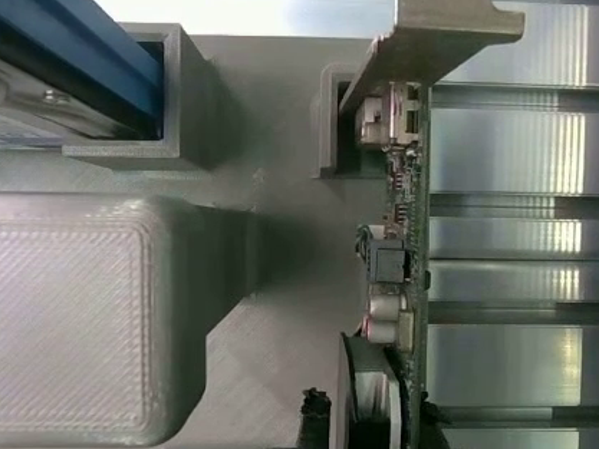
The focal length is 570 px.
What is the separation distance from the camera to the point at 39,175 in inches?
8.01

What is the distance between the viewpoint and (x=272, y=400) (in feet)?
0.668

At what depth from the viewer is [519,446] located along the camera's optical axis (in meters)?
0.205

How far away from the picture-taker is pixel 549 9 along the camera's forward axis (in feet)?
0.665

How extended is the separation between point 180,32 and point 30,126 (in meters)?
0.047

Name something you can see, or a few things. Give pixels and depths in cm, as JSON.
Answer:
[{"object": "gpu", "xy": [404, 253], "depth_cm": 13.4}]

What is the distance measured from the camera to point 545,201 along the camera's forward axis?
8.02 inches

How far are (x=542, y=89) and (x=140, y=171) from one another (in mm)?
148

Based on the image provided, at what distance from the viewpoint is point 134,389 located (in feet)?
0.202

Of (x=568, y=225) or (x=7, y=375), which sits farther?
(x=568, y=225)

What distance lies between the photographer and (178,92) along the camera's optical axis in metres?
0.163

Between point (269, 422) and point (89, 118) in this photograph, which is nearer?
point (89, 118)

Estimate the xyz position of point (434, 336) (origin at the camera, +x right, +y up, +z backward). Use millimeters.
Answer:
(50, -42, -207)

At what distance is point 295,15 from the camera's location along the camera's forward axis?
207 millimetres

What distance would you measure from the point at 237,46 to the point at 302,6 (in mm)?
28

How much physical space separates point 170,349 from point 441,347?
0.530 feet

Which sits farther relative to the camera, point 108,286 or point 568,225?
point 568,225

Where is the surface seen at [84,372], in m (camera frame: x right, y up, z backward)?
(-0.023, -0.016, -0.062)
